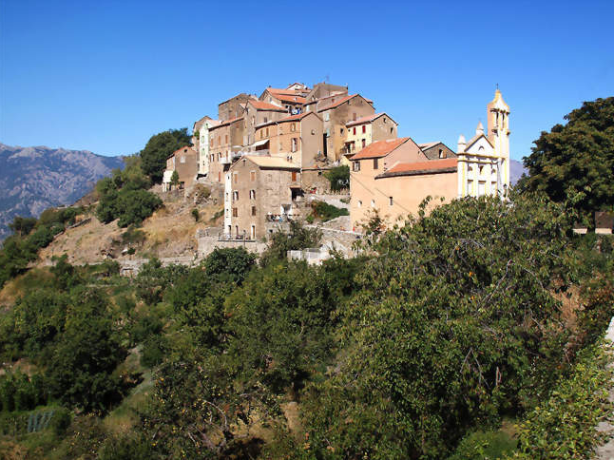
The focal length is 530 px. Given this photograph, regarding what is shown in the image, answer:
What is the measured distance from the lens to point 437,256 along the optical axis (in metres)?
17.6

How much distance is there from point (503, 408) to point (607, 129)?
22429mm

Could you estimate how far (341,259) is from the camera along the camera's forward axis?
92.0 feet

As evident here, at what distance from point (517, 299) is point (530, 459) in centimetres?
617

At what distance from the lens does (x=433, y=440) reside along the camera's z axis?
14.3 m

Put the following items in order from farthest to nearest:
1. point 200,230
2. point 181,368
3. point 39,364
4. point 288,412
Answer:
point 200,230
point 39,364
point 288,412
point 181,368

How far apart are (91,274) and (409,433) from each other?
1788 inches

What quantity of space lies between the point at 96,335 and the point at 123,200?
128ft

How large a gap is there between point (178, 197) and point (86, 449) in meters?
51.7

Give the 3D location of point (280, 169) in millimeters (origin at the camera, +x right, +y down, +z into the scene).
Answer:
(-2154, -4972, 43317)

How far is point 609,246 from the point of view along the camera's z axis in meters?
27.4

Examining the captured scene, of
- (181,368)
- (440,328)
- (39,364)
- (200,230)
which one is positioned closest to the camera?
(440,328)

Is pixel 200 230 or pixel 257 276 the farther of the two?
pixel 200 230

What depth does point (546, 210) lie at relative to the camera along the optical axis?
18.5 meters

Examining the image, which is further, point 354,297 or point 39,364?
point 39,364

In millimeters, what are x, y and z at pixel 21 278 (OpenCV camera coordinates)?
(-30031, 5143, 55307)

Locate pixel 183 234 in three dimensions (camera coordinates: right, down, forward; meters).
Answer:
(-12.77, 0.44, 54.59)

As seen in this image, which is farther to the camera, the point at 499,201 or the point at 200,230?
the point at 200,230

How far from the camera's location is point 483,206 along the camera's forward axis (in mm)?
19345

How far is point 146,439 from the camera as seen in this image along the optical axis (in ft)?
48.4

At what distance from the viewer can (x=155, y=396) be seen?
15902 mm

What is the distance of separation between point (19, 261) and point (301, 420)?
51128 mm

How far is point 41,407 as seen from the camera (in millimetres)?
29616
